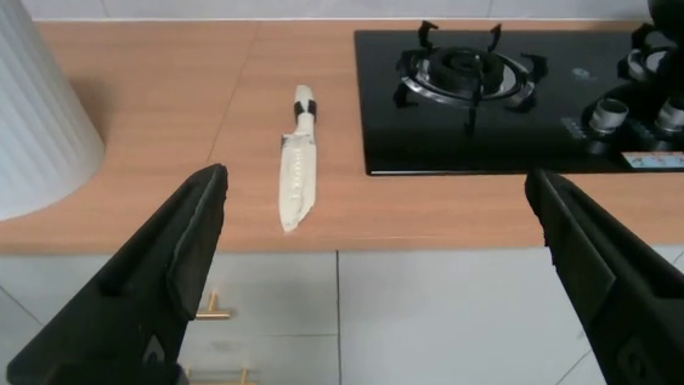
Q1. Which is farther from the spot the photo was taken from, point <159, 1> or the knife at pixel <295, 164>? Answer in a sentence.
A1. Comparing the knife at pixel <295, 164> and point <159, 1>, the more distant object is point <159, 1>.

Q2. Estimate the camera's range to point <362, 164>. [centimetres] Answer in a sentence.
A2. Judging by eye, point <362, 164> is 49.4 cm from the camera.

Q3. Check whether point <655, 119> lies at a greater depth than point <124, 194>. Yes or no?
A3. yes

